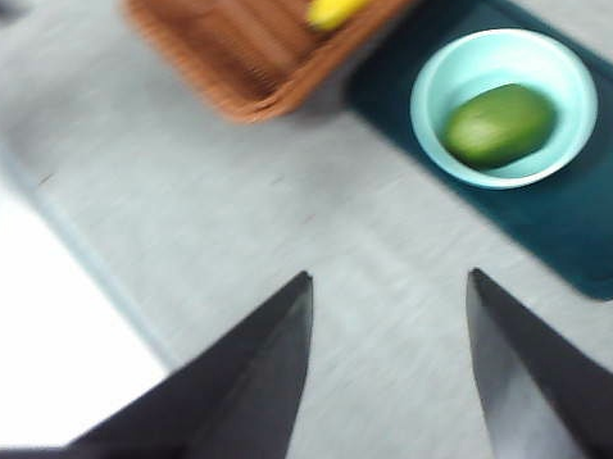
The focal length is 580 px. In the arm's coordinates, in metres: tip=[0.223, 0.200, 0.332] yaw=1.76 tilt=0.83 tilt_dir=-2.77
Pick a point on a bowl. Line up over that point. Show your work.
Bowl: at (444, 96)
Going straight down, the gripper lands at: (470, 381)
Error right in the picture: about -0.007 m
Error up in the picture: about 0.200 m
Picture right, in the arm's axes = (cos(yaw), sin(yaw)) = (cos(1.76), sin(1.76)) = (-0.188, 0.982)
Picture up, in the arm's axes = (-sin(yaw), cos(yaw)) = (-0.982, -0.188)
Move = error right * picture right + error up * picture up = -0.007 * (-0.188, 0.982) + 0.200 * (-0.982, -0.188) = (-0.195, -0.044) m
New position = tip + move = (0.223, 0.200) + (-0.195, -0.044) = (0.028, 0.156) m
Distance to move = sqrt((-0.195)^2 + (-0.044)^2) = 0.200 m
Lined up to begin with (within 0.02 m)? 0.200 >= 0.02, so no
